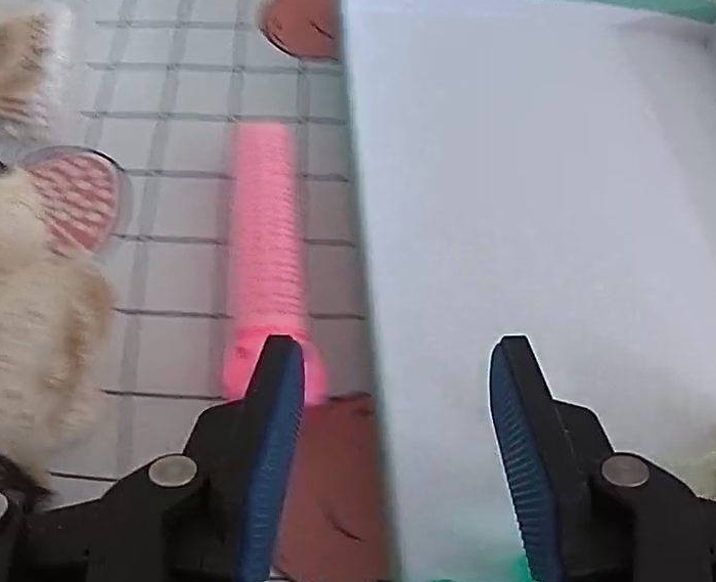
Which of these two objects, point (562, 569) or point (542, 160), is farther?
point (542, 160)

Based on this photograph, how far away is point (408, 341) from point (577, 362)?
0.207ft

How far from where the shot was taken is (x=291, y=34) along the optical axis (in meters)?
0.279

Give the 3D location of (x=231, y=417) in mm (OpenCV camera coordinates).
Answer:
(-20, 20, 96)

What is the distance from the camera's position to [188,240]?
0.740 feet

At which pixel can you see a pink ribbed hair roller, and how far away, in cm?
(267, 228), 20.3 cm

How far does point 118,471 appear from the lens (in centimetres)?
18.6

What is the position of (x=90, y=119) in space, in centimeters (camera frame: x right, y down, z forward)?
(-11.5, -6.9, 24.3)

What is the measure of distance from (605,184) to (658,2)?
0.435ft

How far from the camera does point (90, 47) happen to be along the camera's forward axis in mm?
260

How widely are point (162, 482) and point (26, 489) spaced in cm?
7.4

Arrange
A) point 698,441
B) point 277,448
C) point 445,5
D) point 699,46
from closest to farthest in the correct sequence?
point 277,448 < point 698,441 < point 445,5 < point 699,46

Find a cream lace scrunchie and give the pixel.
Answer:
(26, 298)

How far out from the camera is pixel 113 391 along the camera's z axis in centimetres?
19.8

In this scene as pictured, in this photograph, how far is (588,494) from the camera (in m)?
0.078

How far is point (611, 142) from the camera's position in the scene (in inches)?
10.59

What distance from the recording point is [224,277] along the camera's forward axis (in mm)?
221

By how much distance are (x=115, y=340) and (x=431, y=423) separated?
110 millimetres

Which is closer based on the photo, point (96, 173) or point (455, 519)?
point (455, 519)
